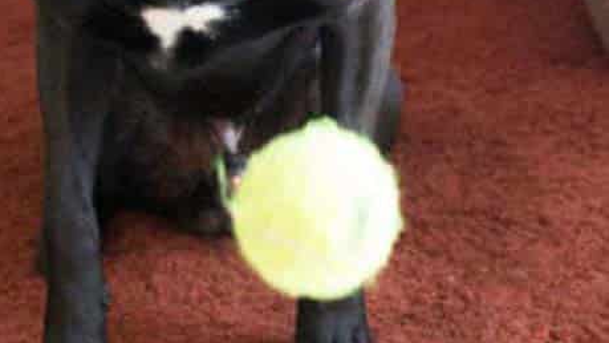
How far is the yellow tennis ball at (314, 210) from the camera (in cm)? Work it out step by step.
Edges: (324, 118), (324, 302)
Real size ≈ 14.3 cm
Size in the image = 302 − 118 = 184 px
Focal length ≈ 1820 px
Depth = focal length × real size / size in the image = 1820 × 14.3 / 184 = 141.4 cm
